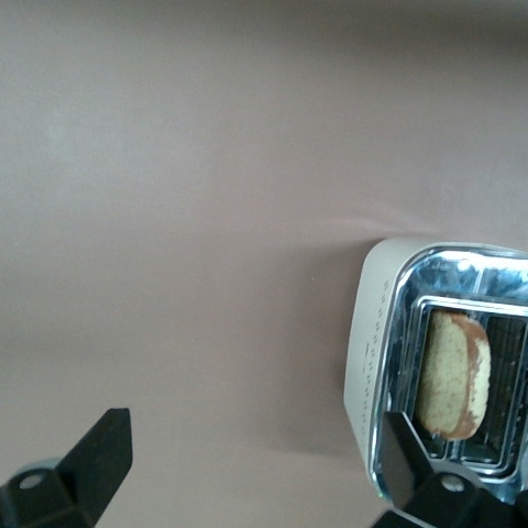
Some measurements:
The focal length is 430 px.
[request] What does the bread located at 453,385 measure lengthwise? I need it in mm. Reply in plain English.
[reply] Somewhere around 103mm.
